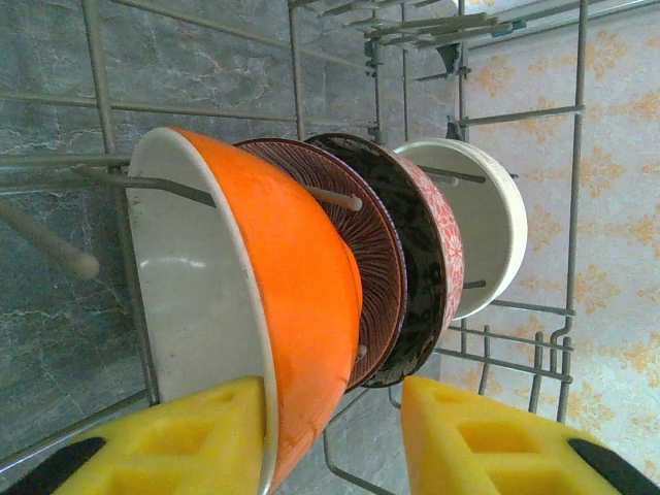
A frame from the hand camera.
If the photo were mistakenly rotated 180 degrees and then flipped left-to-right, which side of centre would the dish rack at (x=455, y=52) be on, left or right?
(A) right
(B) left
(A) right
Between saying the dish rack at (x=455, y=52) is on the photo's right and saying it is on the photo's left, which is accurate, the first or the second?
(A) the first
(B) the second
(A) the first
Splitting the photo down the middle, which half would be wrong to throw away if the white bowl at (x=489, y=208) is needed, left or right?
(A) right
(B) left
(A) right
